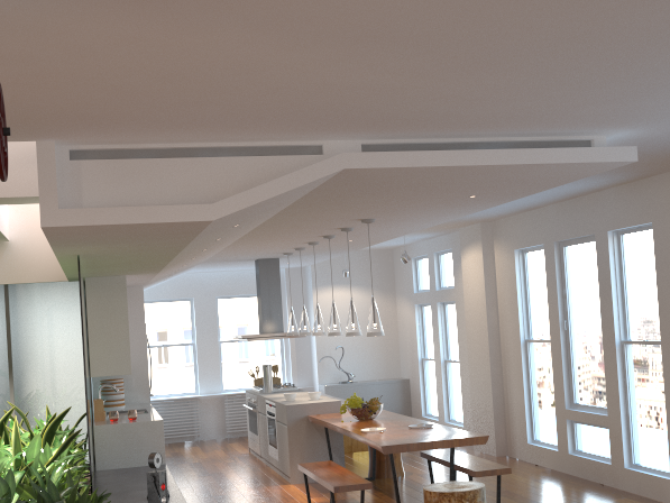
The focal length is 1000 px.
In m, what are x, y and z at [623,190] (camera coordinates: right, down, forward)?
(2.51, -0.53, 8.64)

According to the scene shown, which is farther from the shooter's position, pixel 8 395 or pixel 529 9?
pixel 8 395

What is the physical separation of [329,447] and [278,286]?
305cm

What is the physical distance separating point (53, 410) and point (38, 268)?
4.81 ft

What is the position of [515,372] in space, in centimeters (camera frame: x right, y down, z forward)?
(201, 135, 1103)

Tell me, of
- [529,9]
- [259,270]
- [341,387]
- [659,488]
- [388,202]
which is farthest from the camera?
[341,387]

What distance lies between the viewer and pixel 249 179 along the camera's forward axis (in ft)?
18.0

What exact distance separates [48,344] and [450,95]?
6869 millimetres

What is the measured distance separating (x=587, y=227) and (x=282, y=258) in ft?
15.7

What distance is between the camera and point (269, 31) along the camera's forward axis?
3.46m

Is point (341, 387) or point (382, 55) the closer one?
point (382, 55)

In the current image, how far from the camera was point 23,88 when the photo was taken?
13.2 ft

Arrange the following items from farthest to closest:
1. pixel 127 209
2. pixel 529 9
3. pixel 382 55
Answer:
pixel 127 209 → pixel 382 55 → pixel 529 9

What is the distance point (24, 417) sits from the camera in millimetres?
9735

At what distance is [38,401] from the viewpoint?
33.6 ft

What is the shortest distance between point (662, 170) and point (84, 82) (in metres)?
5.24

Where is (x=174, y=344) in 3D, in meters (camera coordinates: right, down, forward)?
(-2.44, 1.41, 15.13)

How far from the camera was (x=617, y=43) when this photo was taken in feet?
12.8

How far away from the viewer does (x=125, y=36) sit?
3.41m

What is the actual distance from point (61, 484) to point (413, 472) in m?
4.81

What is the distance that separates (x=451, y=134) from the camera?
566cm

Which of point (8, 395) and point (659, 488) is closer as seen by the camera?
point (659, 488)

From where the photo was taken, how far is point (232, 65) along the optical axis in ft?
12.7
